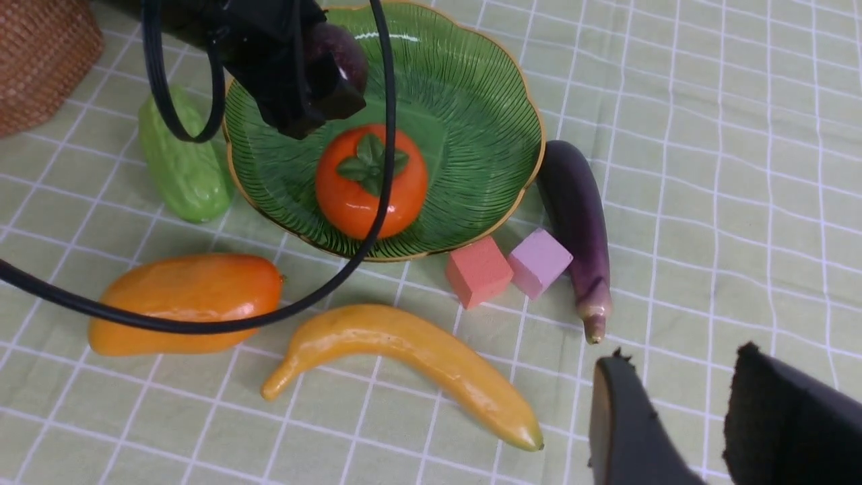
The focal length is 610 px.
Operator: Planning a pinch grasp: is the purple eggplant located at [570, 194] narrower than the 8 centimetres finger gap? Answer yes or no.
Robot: yes
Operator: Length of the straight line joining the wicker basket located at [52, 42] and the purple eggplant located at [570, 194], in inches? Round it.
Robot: 16 inches
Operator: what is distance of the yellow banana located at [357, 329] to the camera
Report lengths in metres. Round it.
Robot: 0.41 metres
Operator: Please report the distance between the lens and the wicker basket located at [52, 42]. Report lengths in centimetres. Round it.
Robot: 47 centimetres
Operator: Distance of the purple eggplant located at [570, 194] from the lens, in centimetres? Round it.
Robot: 47 centimetres
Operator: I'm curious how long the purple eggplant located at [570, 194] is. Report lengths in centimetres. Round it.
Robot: 15 centimetres
